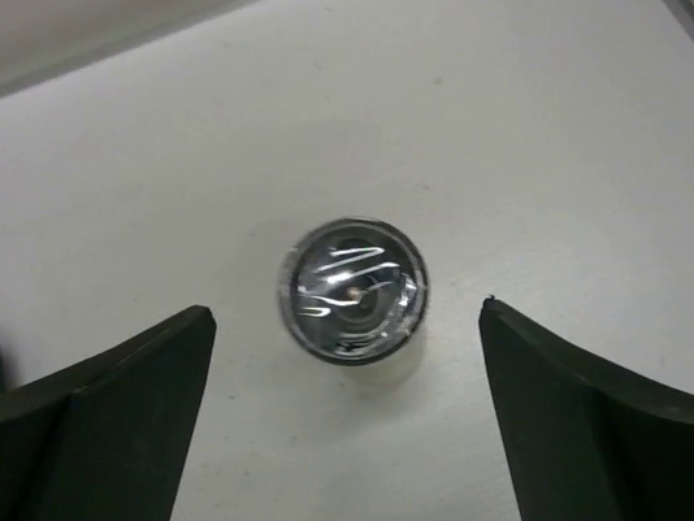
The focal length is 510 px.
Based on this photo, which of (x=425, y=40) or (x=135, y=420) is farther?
(x=425, y=40)

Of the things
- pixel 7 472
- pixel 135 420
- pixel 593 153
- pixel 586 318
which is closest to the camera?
pixel 7 472

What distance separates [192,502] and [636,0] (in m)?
0.477

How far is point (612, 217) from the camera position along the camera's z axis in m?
0.333

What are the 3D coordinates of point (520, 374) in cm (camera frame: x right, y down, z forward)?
(3.8, 2.5, 11.2)

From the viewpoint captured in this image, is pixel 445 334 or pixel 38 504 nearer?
pixel 38 504

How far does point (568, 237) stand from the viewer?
1.093 feet

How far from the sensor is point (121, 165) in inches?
15.63

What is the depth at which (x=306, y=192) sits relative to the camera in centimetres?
36.9

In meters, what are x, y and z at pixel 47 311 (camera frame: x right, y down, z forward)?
(-0.213, 0.036, 0.368)

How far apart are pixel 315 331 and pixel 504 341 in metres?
0.096

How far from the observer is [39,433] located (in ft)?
0.241

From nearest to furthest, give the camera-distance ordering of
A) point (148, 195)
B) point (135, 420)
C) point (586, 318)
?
point (135, 420) → point (586, 318) → point (148, 195)

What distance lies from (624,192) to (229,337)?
28.3cm

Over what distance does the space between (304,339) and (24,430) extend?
5.41 inches

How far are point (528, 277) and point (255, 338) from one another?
18.3 centimetres

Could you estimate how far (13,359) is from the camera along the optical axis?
0.361 m

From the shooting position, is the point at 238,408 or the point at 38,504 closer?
the point at 38,504

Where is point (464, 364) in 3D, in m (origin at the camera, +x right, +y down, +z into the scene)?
(0.074, 0.065, 0.319)

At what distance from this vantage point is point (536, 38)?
1.255 ft

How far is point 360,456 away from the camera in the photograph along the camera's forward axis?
311mm

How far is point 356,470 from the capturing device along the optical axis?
30.9 cm

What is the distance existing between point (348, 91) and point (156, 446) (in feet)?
1.078
